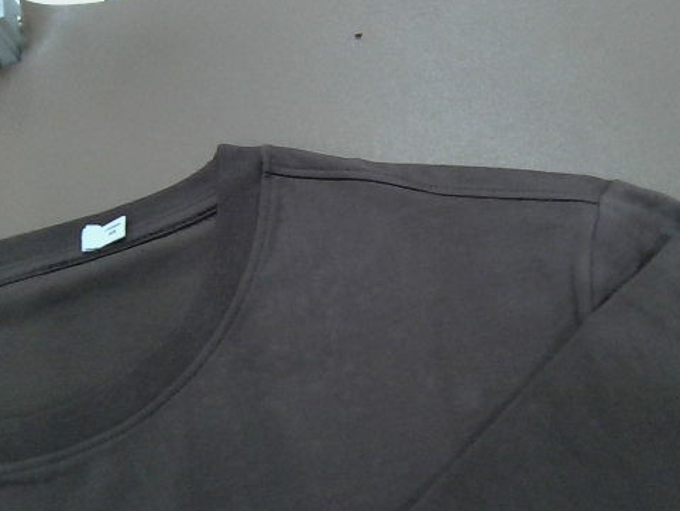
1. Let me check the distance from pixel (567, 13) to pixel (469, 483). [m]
0.206 m.
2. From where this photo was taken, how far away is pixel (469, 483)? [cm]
20.0 cm.
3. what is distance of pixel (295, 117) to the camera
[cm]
28.5 cm.
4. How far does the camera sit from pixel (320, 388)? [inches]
8.8 in.
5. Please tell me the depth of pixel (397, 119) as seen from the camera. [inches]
10.9 in.
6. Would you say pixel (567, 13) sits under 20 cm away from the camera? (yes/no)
No.
